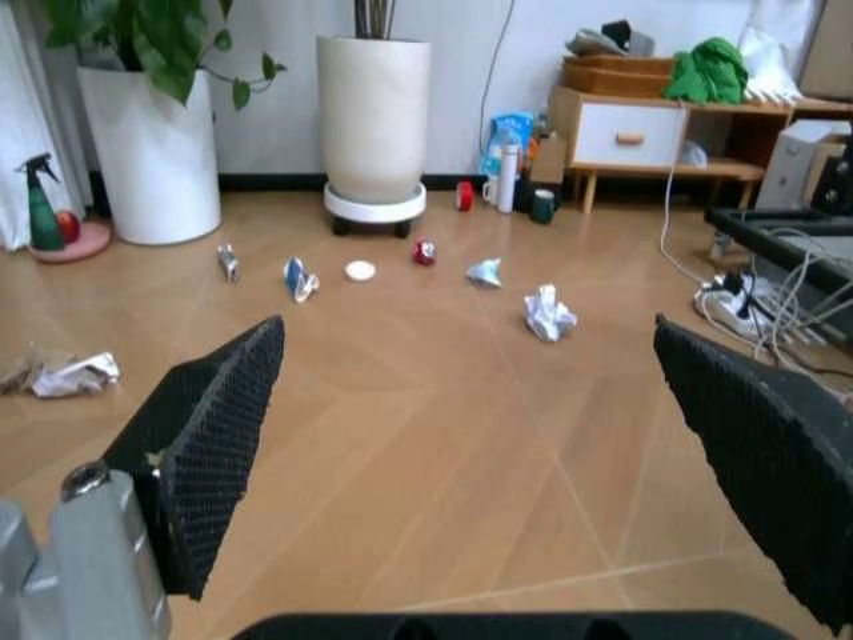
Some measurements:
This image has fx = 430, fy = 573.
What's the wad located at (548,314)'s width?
11 cm.
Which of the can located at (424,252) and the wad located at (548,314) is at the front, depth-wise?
The wad.
